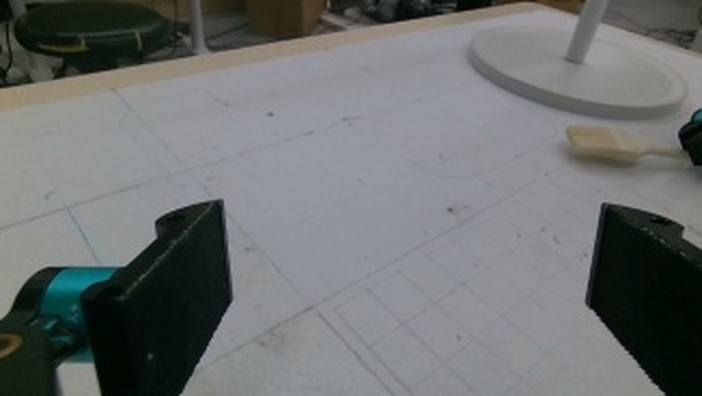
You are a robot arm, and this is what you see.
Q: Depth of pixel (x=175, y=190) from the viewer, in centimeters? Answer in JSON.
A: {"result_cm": 26.3}
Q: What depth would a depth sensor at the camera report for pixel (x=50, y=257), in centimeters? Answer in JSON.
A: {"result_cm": 21.6}
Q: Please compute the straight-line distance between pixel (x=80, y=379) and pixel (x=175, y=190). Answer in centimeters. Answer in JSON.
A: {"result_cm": 11.7}
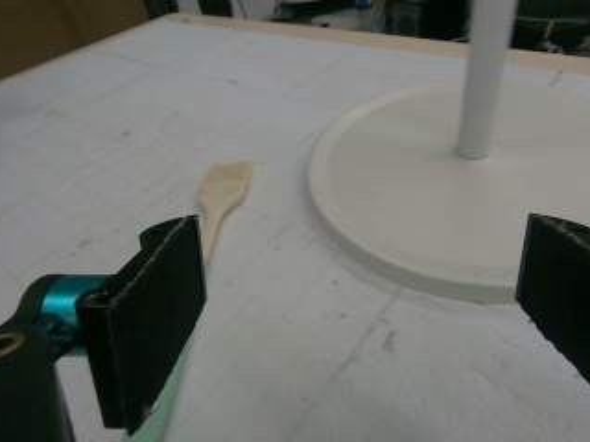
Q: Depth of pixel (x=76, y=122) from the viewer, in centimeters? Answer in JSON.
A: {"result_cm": 40.7}
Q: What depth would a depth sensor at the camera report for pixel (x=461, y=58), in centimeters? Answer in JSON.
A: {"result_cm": 36.8}
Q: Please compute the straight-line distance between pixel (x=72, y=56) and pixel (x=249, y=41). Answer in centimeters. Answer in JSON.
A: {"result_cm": 27.3}
